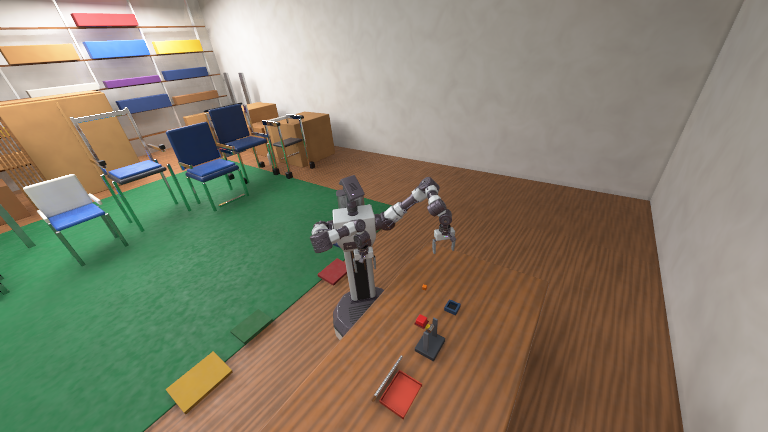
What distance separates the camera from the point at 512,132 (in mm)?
4539

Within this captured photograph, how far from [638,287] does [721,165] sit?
3.819 feet

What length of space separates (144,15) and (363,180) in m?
6.585

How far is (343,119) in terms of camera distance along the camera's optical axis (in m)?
6.388

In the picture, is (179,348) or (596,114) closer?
(179,348)

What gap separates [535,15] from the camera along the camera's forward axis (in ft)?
12.259

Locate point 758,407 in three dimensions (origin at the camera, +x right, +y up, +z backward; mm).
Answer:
(1629, -833, -1263)

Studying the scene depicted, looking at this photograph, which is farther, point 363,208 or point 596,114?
point 596,114

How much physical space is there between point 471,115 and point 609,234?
2.618 meters

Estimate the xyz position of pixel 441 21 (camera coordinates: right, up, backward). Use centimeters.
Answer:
(86.9, 294.0, -438.9)

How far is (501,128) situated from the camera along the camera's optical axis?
15.105ft

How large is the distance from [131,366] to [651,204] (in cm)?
587.1

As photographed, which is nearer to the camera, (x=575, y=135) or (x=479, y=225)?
(x=479, y=225)

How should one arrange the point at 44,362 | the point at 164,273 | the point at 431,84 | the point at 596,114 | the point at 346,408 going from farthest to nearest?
the point at 431,84, the point at 596,114, the point at 164,273, the point at 44,362, the point at 346,408

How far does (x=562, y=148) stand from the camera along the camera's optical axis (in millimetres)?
4251

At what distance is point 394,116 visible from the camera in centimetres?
561.7

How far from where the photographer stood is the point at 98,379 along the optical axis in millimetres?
2208

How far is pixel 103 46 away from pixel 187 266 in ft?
19.327

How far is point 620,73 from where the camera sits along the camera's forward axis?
3.534 m

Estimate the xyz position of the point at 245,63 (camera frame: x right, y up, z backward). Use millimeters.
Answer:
(-3524, 3881, -7390)

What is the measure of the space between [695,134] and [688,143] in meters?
0.152

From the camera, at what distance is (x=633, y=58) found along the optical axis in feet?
11.194

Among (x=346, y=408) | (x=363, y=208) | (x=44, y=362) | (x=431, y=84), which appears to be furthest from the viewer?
(x=431, y=84)
